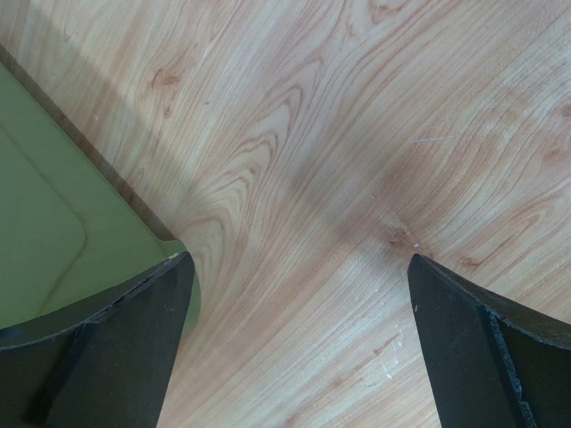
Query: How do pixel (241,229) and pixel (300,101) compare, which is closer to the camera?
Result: pixel (300,101)
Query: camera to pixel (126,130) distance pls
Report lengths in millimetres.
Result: 277 millimeters
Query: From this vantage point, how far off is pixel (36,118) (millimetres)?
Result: 268 millimeters
